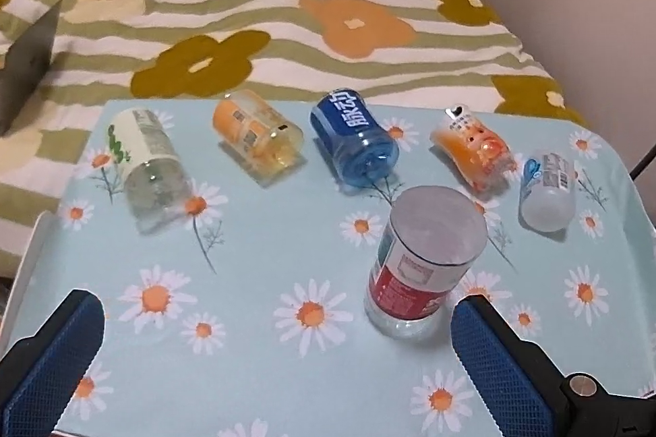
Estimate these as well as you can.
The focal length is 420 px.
At its longest, the yellow cup at (259,135) measures roughly 0.102 m.
The real-world width of the yellow cup at (259,135) is close to 0.060 m.
Of the two, the open laptop and the red-label cup at (425,270), the farther is the open laptop.
The range from the camera to the green-label cup at (148,169) is 0.359 m.
The depth of the orange cup at (475,152) is 0.388 m.
The camera's distance to the daisy tablecloth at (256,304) comes out to 0.336 m.
In reality, the blue cup at (354,139) is 0.064 m wide.
